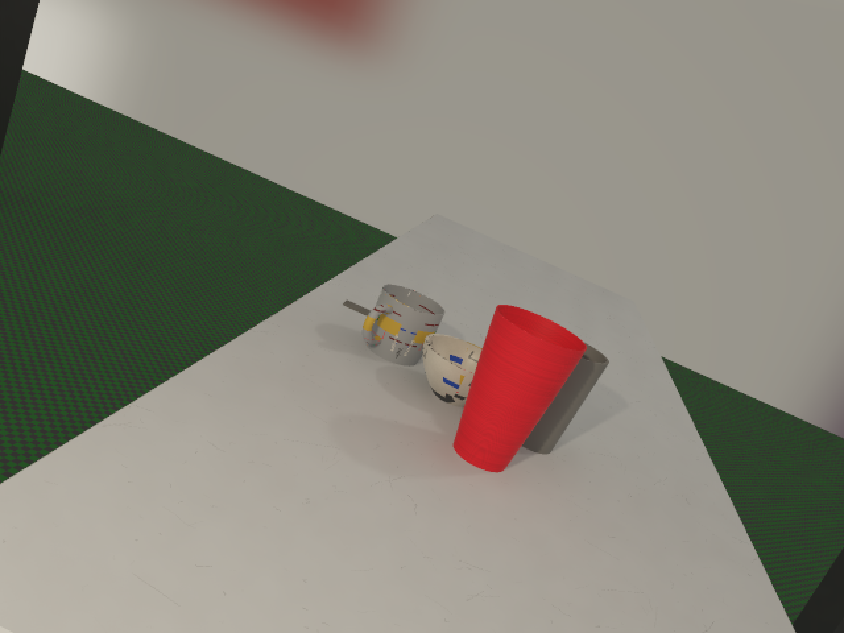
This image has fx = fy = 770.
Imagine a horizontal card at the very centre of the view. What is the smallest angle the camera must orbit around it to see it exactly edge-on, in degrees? 16
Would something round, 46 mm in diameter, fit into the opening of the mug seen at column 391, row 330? Yes.
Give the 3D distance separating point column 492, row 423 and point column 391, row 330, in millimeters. 207
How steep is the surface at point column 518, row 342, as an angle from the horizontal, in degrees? 85
